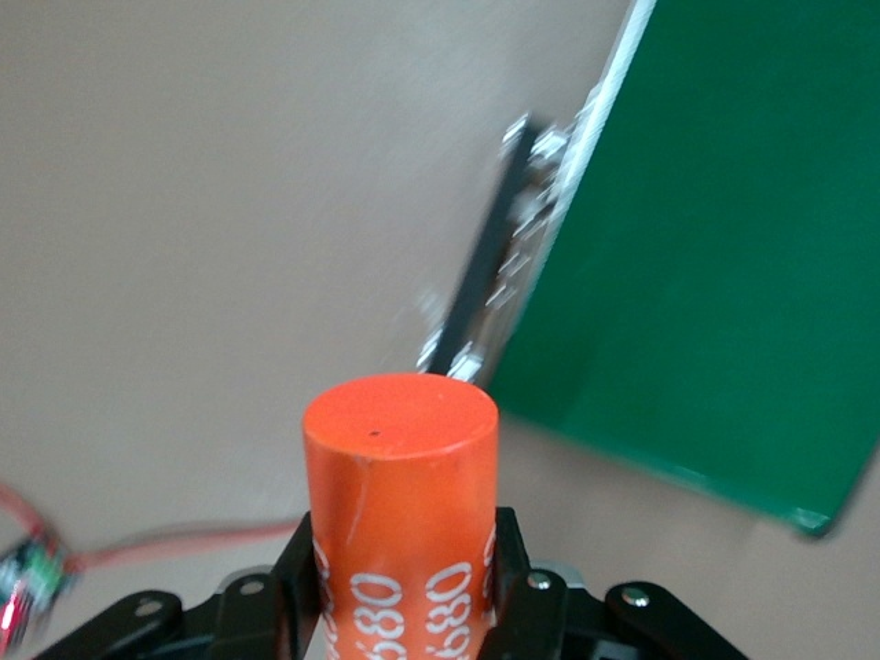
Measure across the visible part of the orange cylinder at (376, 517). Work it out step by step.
Physical span ≈ 4.2 cm
Edge pixels: (312, 517), (494, 517)
Span in pixels = 494 − 312 = 182 px
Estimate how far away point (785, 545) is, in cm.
28.4
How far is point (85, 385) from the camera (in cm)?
28.2
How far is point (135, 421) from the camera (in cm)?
28.4
